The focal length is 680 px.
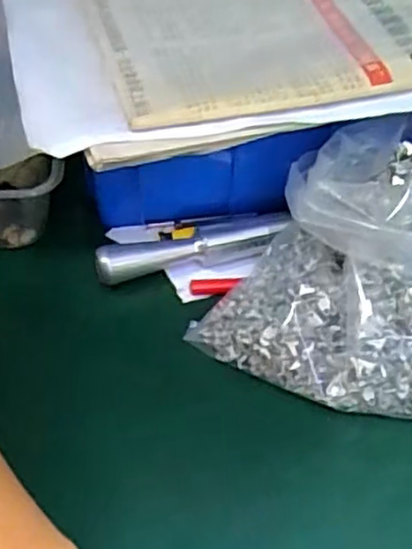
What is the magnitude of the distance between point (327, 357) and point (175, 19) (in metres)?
0.206

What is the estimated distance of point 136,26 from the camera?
15.01 inches

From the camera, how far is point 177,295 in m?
0.394

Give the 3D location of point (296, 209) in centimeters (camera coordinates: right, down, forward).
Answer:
(4.5, -3.2, 33.9)

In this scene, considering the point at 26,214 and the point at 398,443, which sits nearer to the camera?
the point at 398,443

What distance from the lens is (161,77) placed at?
14.46 inches

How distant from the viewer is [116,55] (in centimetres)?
37.2

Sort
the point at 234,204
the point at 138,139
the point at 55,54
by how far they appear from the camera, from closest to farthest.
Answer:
the point at 138,139 → the point at 55,54 → the point at 234,204

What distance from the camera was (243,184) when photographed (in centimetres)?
42.1

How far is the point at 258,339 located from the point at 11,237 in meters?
0.160

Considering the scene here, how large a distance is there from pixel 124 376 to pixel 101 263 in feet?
0.212

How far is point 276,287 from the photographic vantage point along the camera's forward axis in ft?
1.210

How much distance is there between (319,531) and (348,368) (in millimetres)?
82

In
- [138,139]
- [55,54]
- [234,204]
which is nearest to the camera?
[138,139]

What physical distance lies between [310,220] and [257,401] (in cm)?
9.8

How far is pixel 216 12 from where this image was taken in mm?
399

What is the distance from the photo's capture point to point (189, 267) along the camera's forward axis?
402mm

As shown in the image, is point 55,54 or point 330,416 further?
point 55,54

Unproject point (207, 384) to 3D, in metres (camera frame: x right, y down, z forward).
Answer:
(0.001, 0.060, 0.362)

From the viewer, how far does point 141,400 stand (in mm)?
366

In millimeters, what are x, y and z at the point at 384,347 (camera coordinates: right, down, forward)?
(89, 36, 331)

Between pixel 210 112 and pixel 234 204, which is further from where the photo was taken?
pixel 234 204
